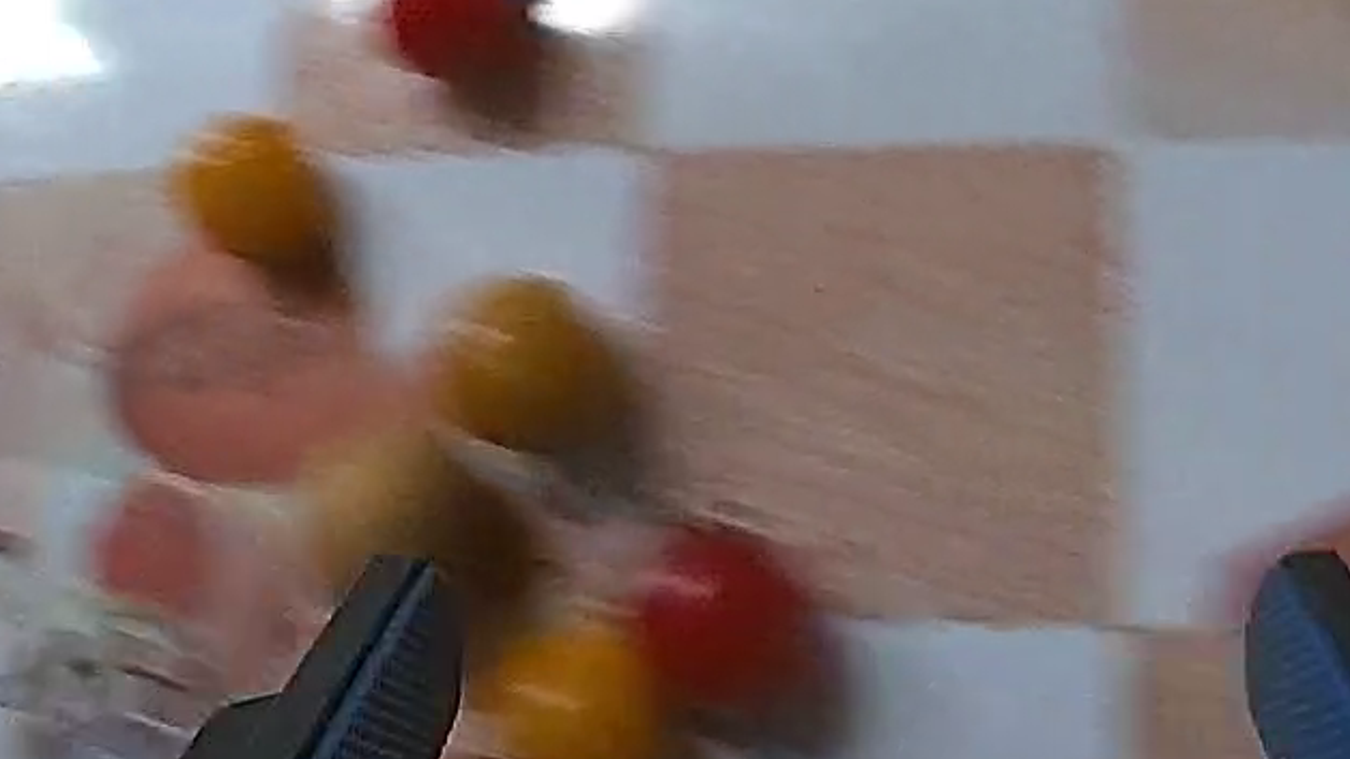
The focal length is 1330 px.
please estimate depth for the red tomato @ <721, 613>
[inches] That's 5.8 inches.
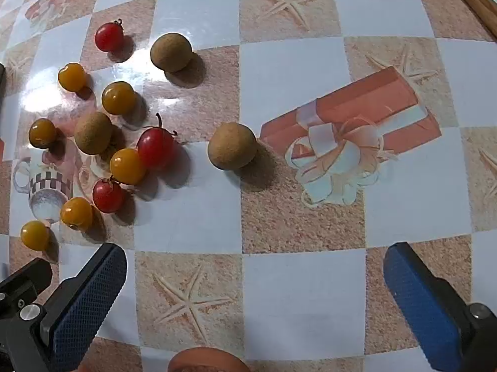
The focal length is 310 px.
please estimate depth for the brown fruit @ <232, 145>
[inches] That's 5.9 inches.
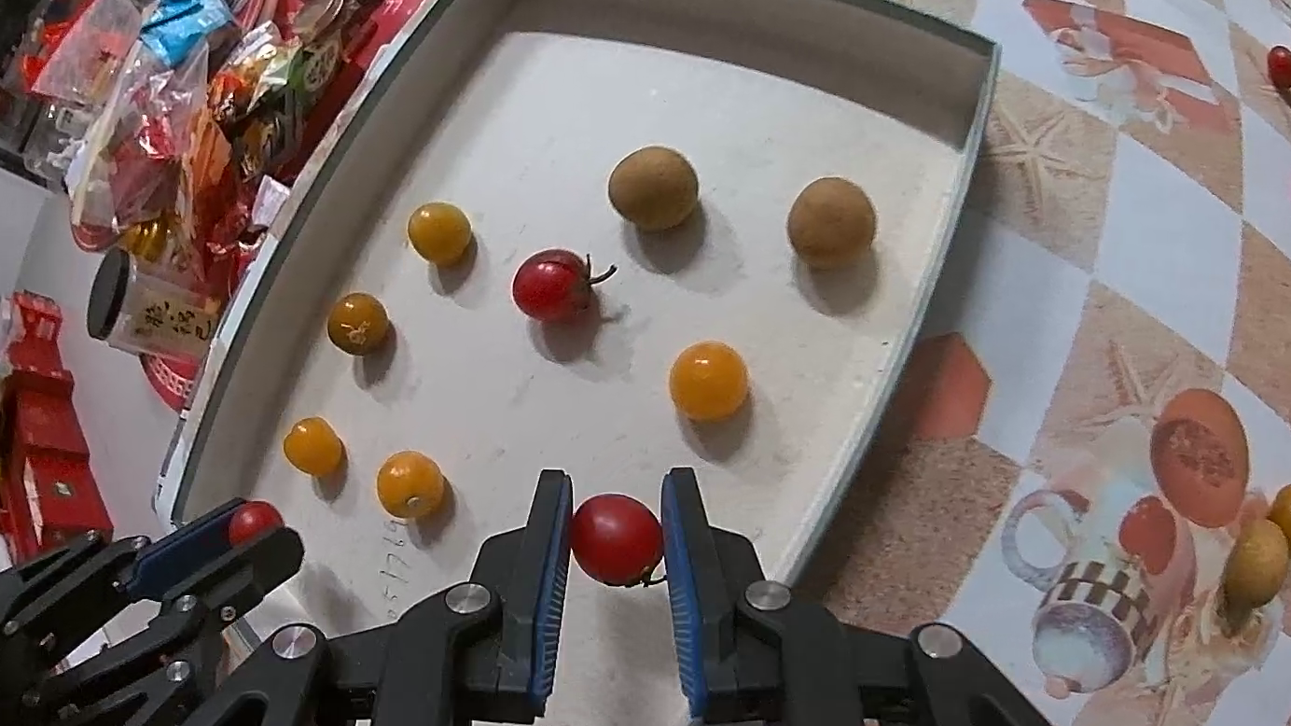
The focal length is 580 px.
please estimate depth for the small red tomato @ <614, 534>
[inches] That's 4.4 inches.
